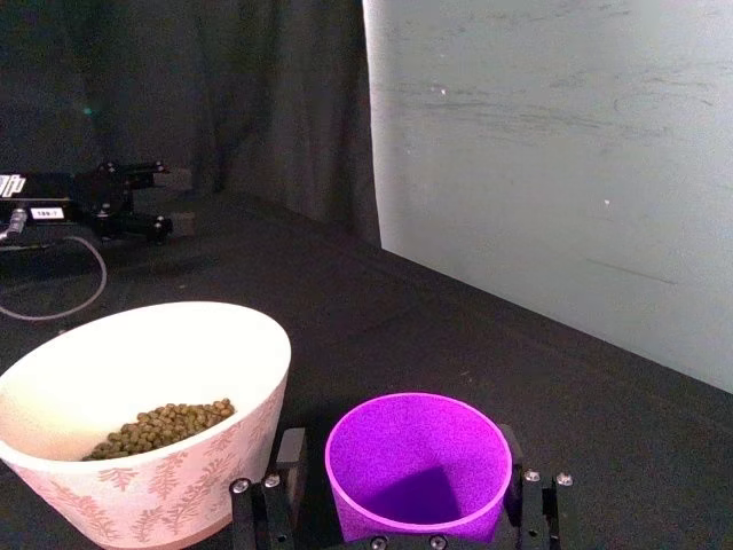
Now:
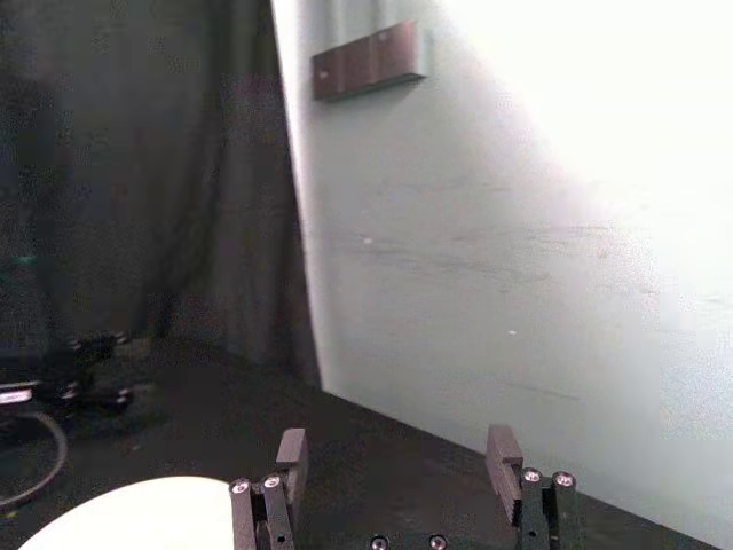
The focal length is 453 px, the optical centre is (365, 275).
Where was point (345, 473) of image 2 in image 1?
[396, 327]
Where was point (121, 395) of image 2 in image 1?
[159, 221]
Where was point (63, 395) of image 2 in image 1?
[97, 215]
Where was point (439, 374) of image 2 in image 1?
[510, 247]
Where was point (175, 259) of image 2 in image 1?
[231, 108]
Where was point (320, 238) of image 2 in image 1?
[388, 91]
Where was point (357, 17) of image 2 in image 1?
out of view
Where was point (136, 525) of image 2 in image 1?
[160, 346]
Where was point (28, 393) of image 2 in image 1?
[61, 210]
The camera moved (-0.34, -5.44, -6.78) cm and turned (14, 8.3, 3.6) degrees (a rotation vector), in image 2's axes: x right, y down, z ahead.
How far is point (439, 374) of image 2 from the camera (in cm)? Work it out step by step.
Match in image 1: (510, 247)
Lens distortion: small
With the camera's turn undone = (510, 247) rotated by (-14, -8.3, -3.6) degrees = (443, 351)
Shift in y = 351 - 374 = -23 px
Pixels from centre = 351 - 275 = 76 px
Depth = (focal length * move down - pixels from centre * move ahead) / shift = (453 * (-5.44) - 76 * (-6.78)) / (-23) = (-2464.32 - (-515.28)) / (-23) = -1949.04 / (-23) = 84.7 cm
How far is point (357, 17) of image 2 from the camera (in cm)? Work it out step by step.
Match in image 1: out of view, so can't triangulate
Depth ~ 87.0 cm
